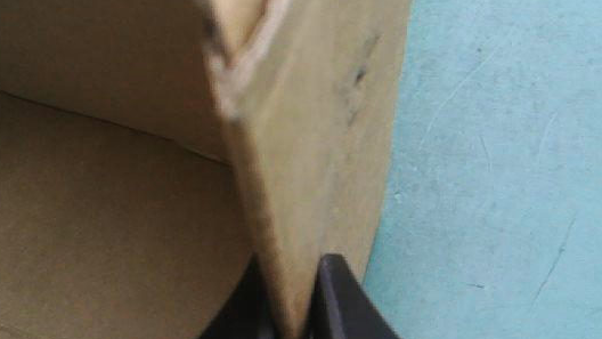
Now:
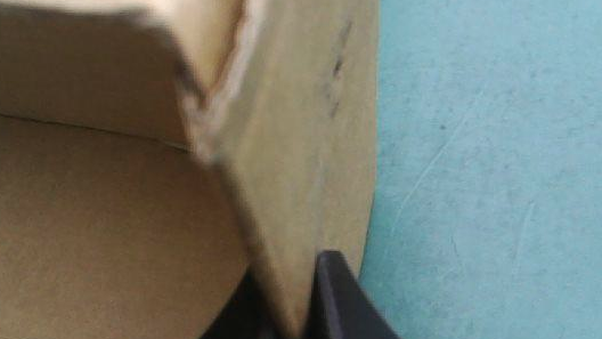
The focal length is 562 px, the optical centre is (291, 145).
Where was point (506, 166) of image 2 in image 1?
[533, 83]
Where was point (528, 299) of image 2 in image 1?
[546, 187]
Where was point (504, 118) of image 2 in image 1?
[534, 47]
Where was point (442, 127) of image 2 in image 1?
[479, 49]
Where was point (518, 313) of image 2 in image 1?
[536, 197]
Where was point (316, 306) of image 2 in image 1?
on the gripper
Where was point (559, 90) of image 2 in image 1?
[583, 29]
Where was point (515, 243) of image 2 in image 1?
[537, 143]
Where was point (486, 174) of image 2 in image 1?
[515, 88]
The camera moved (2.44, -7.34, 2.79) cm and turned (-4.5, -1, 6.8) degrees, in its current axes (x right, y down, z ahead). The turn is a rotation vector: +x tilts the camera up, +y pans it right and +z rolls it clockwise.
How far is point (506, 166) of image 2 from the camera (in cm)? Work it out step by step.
Match in image 1: (533, 83)
Lens distortion: small
With the camera's turn undone = (533, 83) rotated by (4.5, 1, -6.8) degrees = (536, 8)
Shift in y = 8 - 166 = -158 px
Pixels from centre = 8 - 145 = -137 px
Depth = (focal length × move down - pixels from centre × move ahead) / shift = (562 × (-7.34) - (-137) × 2.79) / (-158) = (-4125.08 - (-382.23)) / (-158) = -3742.85 / (-158) = 23.7 cm
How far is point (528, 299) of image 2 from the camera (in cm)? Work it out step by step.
Match in image 1: (546, 187)
Lens distortion: small
With the camera's turn undone = (546, 187) rotated by (4.5, 1, -6.8) degrees = (558, 112)
Shift in y = 112 - 299 = -187 px
Pixels from centre = 112 - 145 = -33 px
Depth = (focal length × move down - pixels from centre × move ahead) / shift = (562 × (-7.34) - (-33) × 2.79) / (-187) = (-4125.08 - (-92.07)) / (-187) = -4033.01 / (-187) = 21.6 cm
